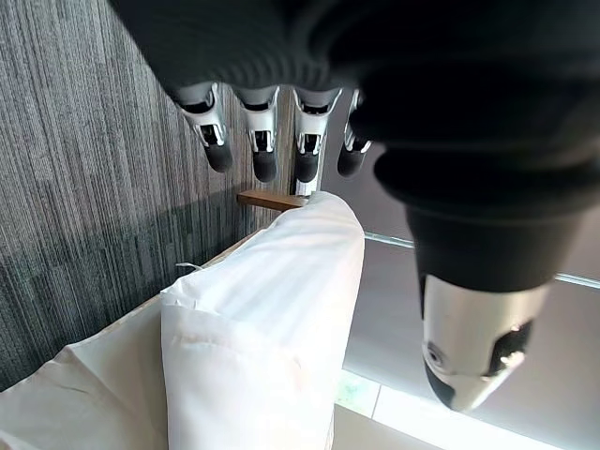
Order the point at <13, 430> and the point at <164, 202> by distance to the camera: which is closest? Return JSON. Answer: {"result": "point at <13, 430>"}
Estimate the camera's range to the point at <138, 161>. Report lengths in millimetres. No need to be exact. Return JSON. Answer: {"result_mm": 712}
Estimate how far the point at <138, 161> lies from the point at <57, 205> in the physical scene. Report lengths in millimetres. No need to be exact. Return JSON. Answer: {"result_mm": 202}
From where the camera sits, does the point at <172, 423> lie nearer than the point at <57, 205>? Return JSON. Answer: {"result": true}
